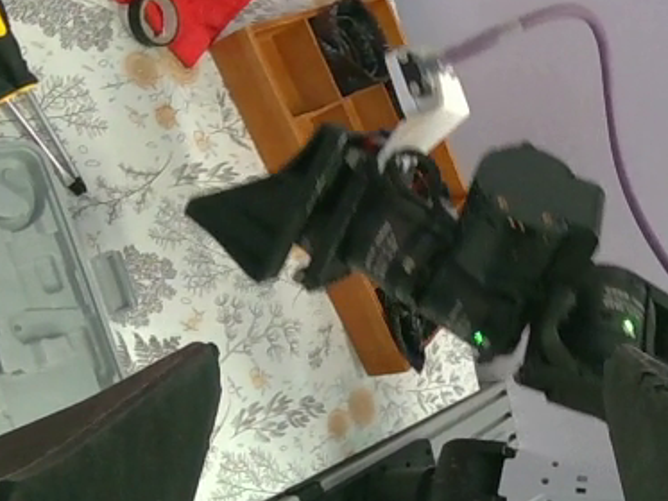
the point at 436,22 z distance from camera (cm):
92
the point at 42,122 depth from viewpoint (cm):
50
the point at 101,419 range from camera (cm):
10
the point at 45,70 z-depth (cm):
51
